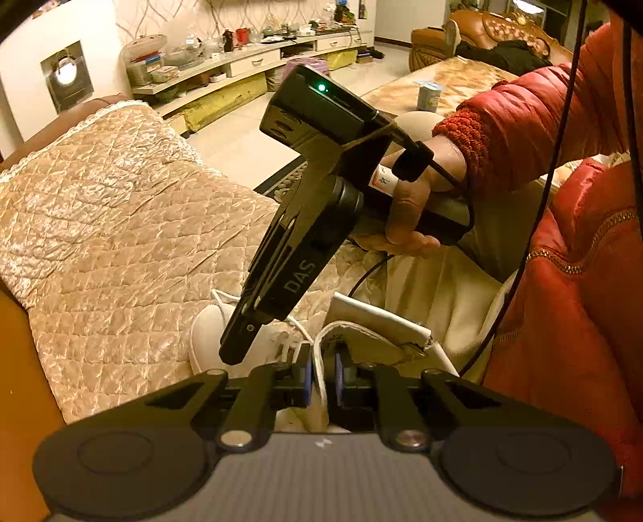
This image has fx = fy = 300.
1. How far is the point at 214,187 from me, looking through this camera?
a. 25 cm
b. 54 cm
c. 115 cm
b
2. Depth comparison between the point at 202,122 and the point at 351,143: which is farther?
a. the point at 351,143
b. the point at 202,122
b
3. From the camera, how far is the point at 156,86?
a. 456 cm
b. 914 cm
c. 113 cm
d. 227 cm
c
